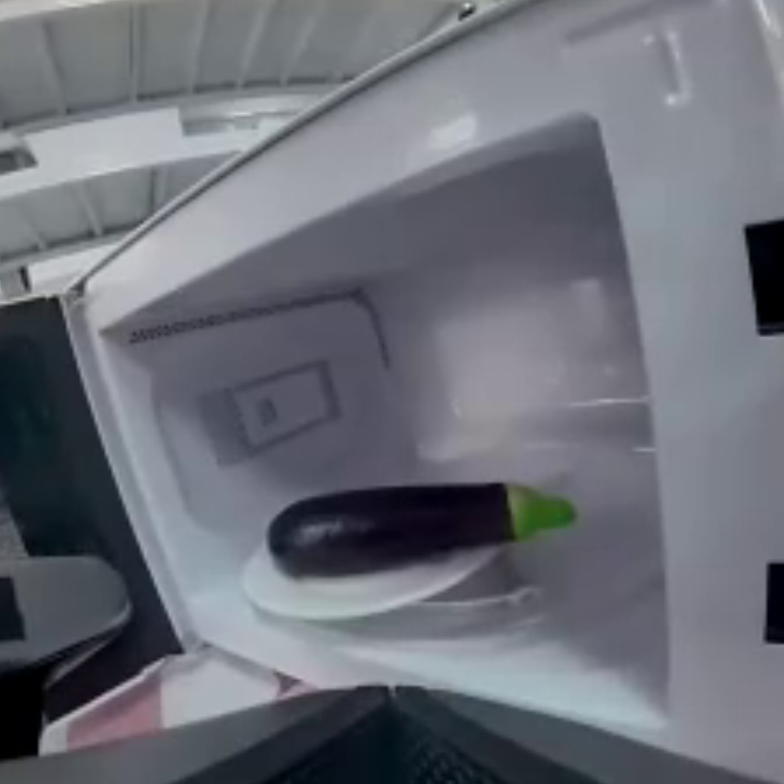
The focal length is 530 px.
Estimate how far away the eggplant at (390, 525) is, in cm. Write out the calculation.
Physical size ≈ 15.1 cm
Endpoints: (271, 546), (561, 497)
Apparent size = √((561 - 271)² + (546 - 497)²) = 294 px
Distance from the camera = focal length × physical size / apparent size = 530 × 15.1 / 294 = 27.2 cm
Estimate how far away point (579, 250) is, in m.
0.362
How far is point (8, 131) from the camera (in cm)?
129.4
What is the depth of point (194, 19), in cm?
110.8
